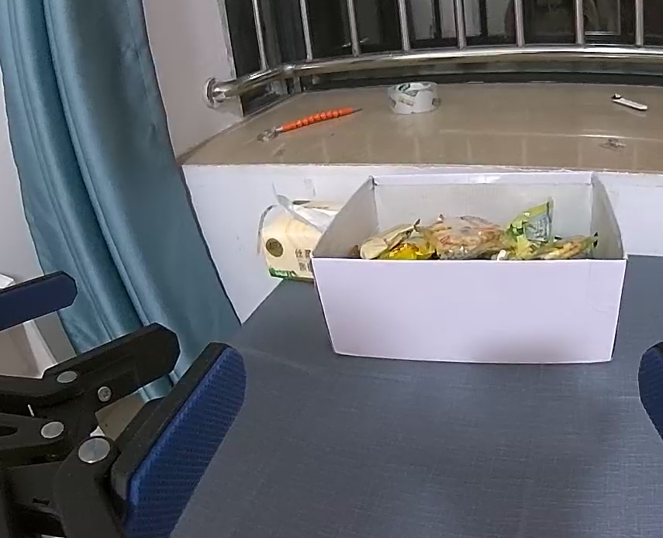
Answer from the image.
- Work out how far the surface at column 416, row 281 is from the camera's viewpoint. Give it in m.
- Around 0.415m
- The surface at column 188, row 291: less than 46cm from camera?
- No
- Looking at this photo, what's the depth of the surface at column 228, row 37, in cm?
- Around 97.4cm
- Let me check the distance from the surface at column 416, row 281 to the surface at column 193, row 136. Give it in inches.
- Around 27.0in
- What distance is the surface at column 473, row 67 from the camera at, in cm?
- Around 101.4cm
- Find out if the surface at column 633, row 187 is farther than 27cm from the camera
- Yes
